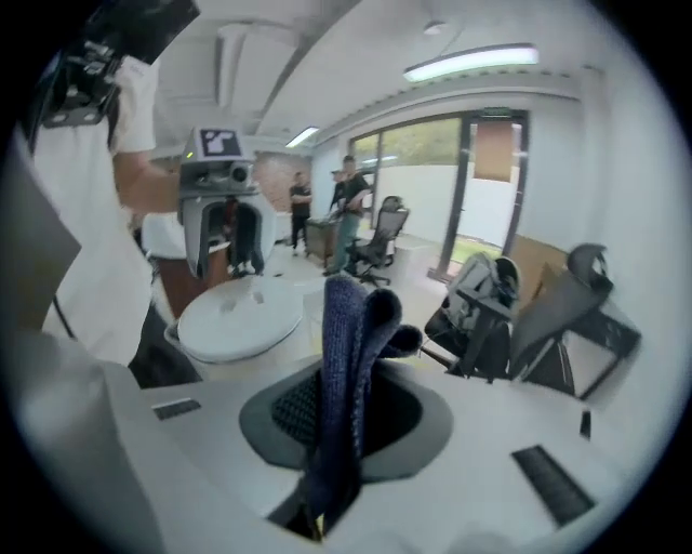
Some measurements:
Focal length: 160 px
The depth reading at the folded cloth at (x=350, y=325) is 8 centimetres.
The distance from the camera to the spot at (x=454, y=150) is 177 centimetres.
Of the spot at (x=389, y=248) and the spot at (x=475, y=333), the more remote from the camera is the spot at (x=389, y=248).
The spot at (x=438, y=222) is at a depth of 234 centimetres.
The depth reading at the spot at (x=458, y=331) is 69 centimetres.
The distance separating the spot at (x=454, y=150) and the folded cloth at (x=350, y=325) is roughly 295 centimetres.
